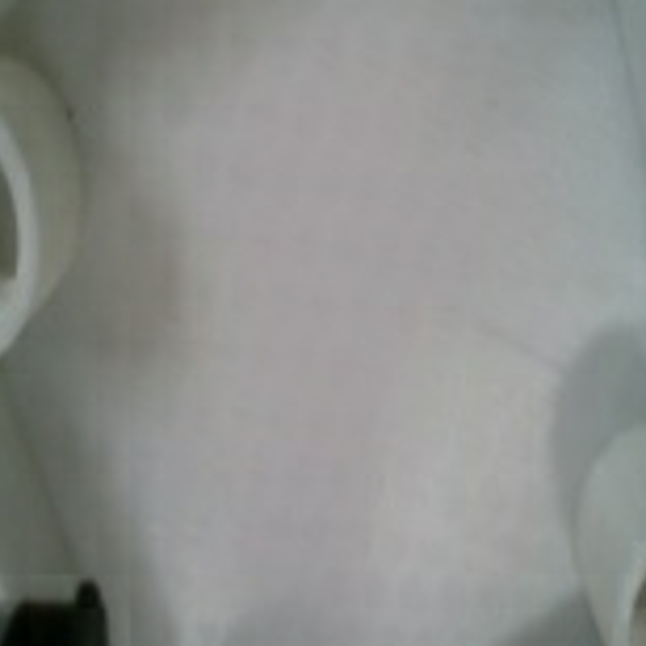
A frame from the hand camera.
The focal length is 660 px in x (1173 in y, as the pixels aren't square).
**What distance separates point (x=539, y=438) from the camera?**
16 centimetres

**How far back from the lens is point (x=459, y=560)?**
17 centimetres

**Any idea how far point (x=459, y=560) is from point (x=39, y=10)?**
12 centimetres

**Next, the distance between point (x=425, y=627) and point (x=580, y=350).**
6 centimetres

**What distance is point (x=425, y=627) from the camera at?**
18 centimetres

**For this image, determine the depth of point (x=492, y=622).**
17 centimetres

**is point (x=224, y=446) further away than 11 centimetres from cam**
Yep

